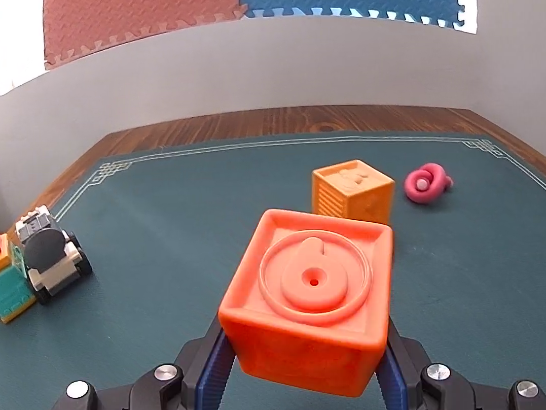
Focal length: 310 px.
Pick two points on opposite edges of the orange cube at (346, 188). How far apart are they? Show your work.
Real span ≈ 7.7 cm
Edges: (311, 183), (393, 195)
Span in the image = √((393 − 311)² + (195 − 183)²) = 83 px
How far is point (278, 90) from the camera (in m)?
0.700
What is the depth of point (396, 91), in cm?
72.0
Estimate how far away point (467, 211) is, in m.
0.326
